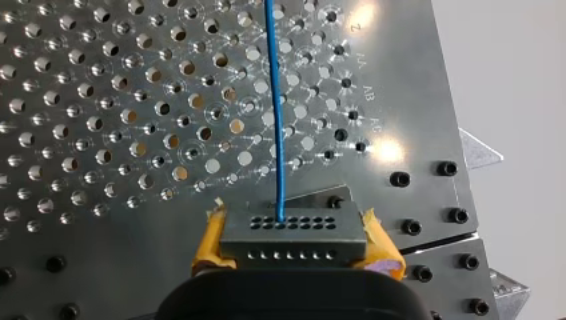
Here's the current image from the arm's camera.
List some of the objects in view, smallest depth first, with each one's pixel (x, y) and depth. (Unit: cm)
1. black bolt: [7, 275]; 23.4 cm
2. black bolt: [56, 264]; 23.6 cm
3. black bolt: [334, 203]; 23.8 cm
4. black bolt: [331, 16]; 24.1 cm
5. black bolt: [398, 179]; 24.4 cm
6. black bolt: [457, 215]; 24.7 cm
7. black bolt: [446, 168]; 24.8 cm
8. black bolt: [411, 226]; 25.0 cm
9. black bolt: [422, 274]; 25.1 cm
10. black bolt: [341, 135]; 25.1 cm
11. black bolt: [470, 262]; 25.2 cm

